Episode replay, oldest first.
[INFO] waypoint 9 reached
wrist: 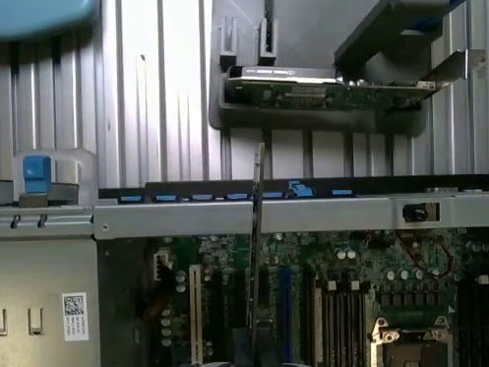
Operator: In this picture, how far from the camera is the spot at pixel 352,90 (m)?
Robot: Roughly 0.304 m.
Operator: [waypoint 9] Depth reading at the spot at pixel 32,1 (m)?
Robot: Estimated at 0.325 m.
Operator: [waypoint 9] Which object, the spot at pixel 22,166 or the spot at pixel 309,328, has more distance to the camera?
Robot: The spot at pixel 309,328 is the farther one.
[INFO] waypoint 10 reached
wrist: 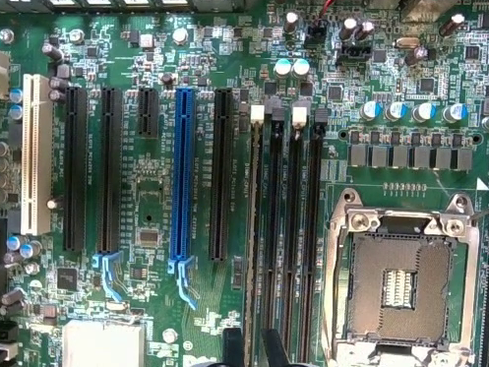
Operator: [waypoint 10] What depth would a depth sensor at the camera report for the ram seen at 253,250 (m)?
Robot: I'd say 0.210 m.
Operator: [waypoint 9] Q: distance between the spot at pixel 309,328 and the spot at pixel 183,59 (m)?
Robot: Approximately 0.279 m.
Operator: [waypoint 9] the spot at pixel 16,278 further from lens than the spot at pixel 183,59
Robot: No
